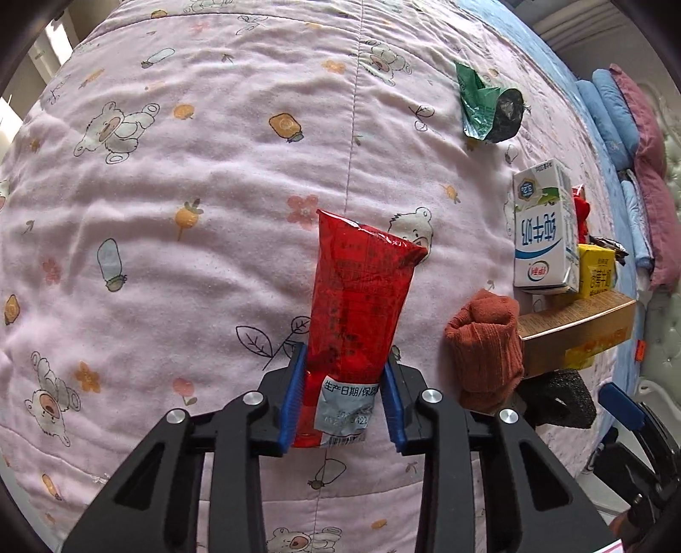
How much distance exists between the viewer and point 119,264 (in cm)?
9.4

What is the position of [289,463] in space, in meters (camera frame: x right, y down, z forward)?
(-0.028, 0.097, 0.117)

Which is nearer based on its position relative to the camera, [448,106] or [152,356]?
[152,356]

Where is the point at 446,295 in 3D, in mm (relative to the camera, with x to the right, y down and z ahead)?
(65, 7, 154)

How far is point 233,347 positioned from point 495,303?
0.474ft

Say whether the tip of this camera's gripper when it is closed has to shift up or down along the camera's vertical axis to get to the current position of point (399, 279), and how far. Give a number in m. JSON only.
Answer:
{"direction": "up", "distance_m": 0.037}

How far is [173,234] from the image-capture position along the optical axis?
10.5cm

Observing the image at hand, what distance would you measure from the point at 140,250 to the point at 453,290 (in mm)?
180

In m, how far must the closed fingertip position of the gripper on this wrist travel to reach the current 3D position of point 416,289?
0.06

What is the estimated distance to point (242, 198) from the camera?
0.12m

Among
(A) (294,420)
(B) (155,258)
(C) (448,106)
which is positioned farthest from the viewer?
(C) (448,106)

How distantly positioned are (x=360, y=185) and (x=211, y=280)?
9.3 centimetres

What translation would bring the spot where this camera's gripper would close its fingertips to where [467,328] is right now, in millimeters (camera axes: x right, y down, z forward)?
(72, -10, 5)

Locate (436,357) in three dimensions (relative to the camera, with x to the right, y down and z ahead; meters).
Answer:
(0.058, 0.045, 0.149)

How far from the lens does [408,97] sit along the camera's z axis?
6.26 inches

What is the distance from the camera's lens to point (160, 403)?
0.317 feet

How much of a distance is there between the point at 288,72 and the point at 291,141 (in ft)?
0.20

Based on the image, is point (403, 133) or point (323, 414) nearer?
point (323, 414)

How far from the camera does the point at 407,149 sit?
0.15 m

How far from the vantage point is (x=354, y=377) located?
0.10 meters

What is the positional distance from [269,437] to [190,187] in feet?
0.38

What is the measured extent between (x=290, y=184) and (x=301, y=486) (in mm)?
168

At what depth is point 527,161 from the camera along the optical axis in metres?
0.21

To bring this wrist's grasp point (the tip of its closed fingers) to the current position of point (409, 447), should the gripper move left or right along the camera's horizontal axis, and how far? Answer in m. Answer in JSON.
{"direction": "right", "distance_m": 0.020}

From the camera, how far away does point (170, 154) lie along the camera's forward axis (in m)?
0.10

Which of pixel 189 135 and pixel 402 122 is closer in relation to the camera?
pixel 189 135

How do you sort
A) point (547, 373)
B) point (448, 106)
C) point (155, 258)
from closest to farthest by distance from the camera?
point (155, 258)
point (547, 373)
point (448, 106)
